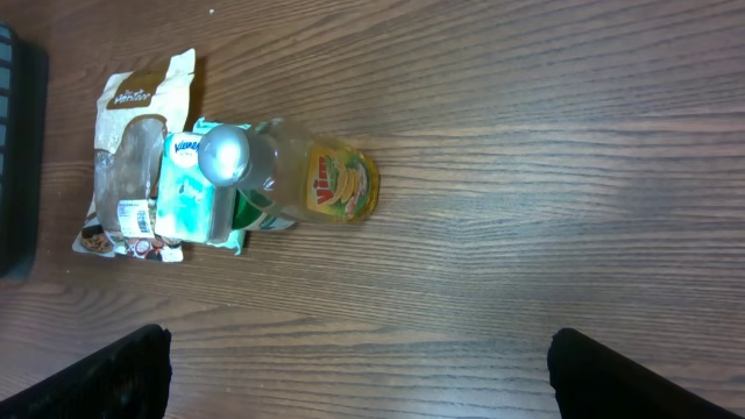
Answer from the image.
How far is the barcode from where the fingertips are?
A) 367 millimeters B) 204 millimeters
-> A
